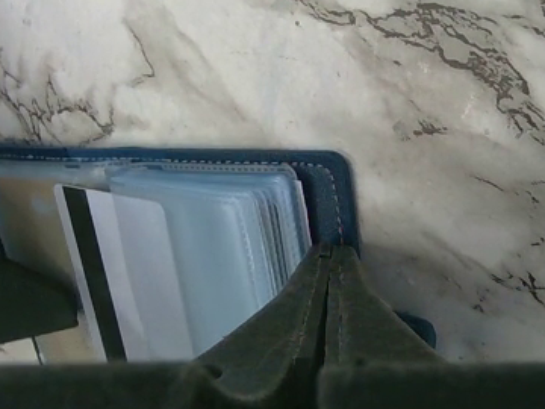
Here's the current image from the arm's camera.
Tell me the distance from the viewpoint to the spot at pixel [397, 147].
13.4 cm.
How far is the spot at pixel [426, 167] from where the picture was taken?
13.2 cm.
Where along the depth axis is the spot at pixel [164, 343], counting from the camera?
19.1 cm.
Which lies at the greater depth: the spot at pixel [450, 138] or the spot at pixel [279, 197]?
The spot at pixel [279, 197].
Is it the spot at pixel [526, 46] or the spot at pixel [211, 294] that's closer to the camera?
The spot at pixel [526, 46].
